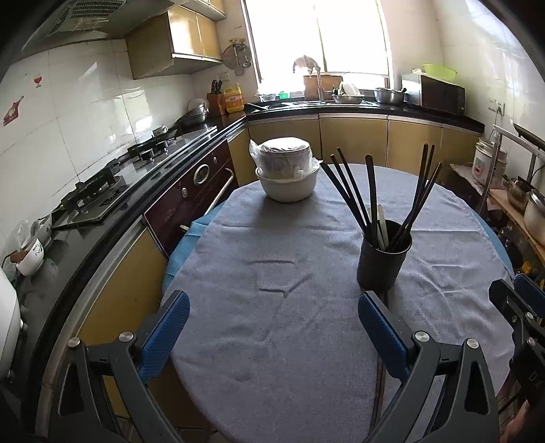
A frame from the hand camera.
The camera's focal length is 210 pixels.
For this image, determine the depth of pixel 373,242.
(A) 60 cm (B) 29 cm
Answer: B
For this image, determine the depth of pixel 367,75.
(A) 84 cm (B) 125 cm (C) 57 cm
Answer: B
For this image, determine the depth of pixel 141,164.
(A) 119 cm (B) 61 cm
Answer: B
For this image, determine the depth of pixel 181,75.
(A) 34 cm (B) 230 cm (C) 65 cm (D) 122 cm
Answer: D
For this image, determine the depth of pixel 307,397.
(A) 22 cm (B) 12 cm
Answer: A
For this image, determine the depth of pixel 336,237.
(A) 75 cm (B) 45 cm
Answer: B
